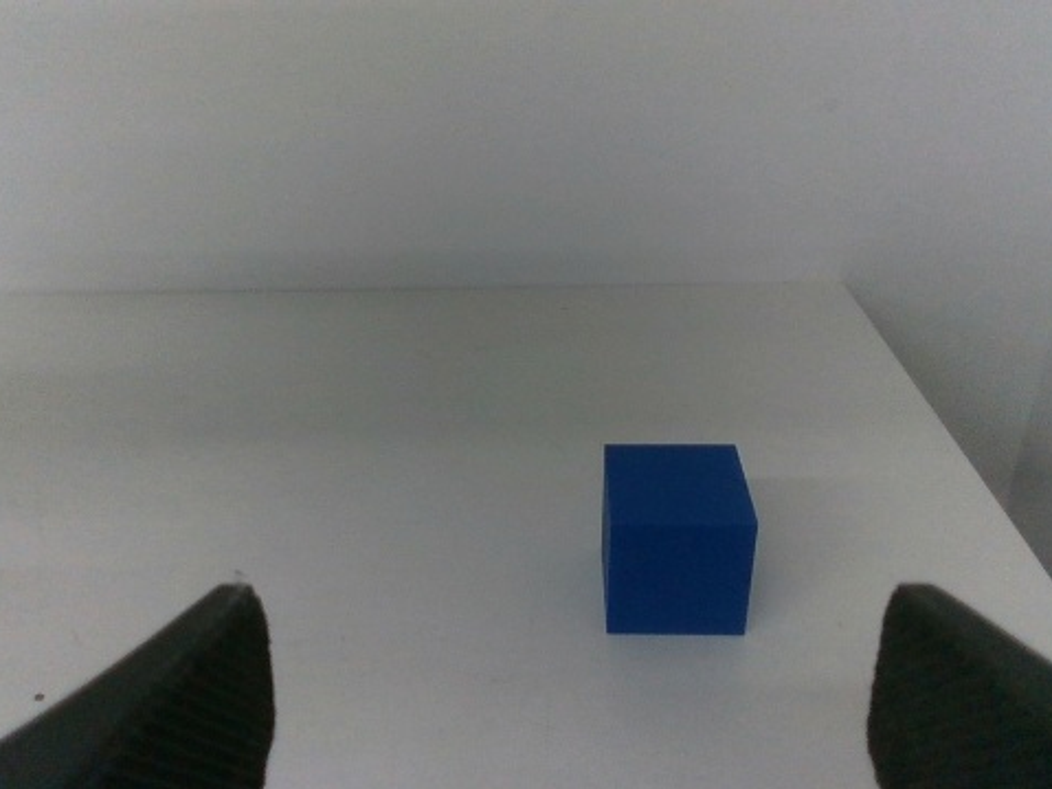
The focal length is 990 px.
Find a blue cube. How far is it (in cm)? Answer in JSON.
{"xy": [679, 508], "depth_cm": 33.4}
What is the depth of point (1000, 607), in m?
0.373
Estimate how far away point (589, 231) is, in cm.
63.5
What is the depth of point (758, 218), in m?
0.631
